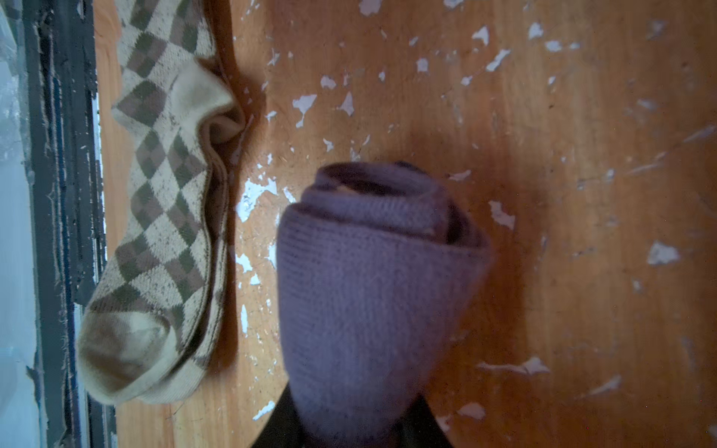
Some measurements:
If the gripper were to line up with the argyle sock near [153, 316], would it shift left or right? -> left
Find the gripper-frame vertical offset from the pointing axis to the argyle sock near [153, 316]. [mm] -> down: 33 mm
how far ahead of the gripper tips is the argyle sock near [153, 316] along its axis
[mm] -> 52 mm
